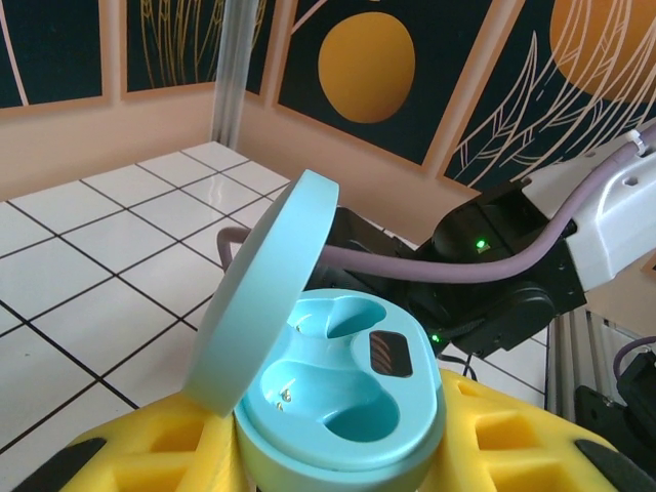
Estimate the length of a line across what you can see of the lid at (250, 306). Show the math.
True span: about 4.9 cm
Opposite edges: (199, 403), (320, 176)
Apparent span = sqrt((320 - 199)^2 + (403 - 176)^2) = 257 px
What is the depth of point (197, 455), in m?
0.061
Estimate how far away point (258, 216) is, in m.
0.648
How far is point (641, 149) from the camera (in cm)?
21.1
